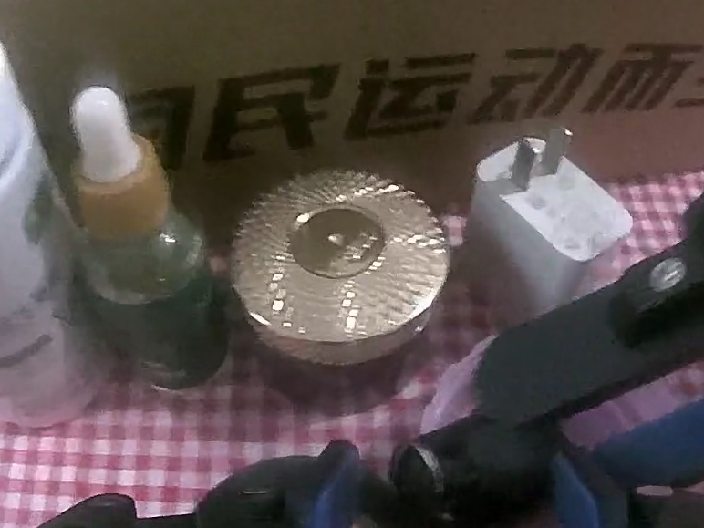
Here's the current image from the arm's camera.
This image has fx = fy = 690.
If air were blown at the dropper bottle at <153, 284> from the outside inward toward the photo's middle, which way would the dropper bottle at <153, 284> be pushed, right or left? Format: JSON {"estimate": "right"}
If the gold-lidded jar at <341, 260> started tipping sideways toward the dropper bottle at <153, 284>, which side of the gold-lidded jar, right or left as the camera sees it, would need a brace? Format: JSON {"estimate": "left"}
